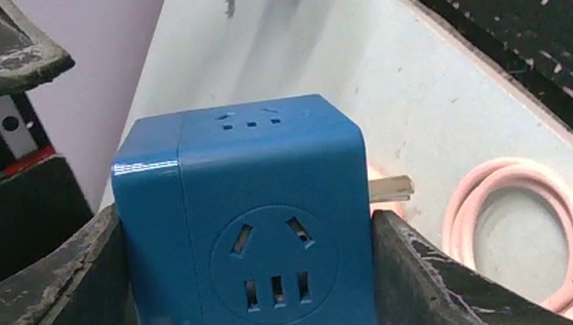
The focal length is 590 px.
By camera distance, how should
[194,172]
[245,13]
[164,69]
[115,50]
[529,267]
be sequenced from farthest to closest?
[115,50] → [164,69] → [245,13] → [529,267] → [194,172]

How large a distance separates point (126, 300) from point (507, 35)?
0.937ft

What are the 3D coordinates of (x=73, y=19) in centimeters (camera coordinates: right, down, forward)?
(-29.0, -19.4, 79.2)

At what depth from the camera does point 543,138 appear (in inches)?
12.63

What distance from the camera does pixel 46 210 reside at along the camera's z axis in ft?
0.740

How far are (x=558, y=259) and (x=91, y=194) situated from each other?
0.827 m

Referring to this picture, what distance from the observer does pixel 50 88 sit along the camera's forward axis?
841mm

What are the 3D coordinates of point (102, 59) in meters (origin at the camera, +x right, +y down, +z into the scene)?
(-0.268, -0.149, 0.848)

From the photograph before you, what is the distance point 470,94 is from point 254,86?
0.253 meters

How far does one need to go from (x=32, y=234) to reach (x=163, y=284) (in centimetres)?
11.4

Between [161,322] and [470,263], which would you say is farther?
[470,263]

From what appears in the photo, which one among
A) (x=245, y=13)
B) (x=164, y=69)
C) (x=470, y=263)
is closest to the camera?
(x=470, y=263)

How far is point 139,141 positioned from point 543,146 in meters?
0.247

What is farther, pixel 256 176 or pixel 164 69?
pixel 164 69

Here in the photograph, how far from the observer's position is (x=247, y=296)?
0.139 m

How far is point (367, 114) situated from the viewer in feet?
1.429

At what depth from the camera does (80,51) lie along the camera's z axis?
825 mm

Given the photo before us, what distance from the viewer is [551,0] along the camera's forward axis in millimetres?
317

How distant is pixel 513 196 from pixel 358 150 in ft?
0.743

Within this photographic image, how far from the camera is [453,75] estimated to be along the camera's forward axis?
37.3 cm

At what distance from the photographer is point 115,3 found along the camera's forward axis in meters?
0.802

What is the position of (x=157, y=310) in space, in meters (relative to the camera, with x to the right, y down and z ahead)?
(-0.030, 0.034, 0.138)

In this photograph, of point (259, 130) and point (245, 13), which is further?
point (245, 13)
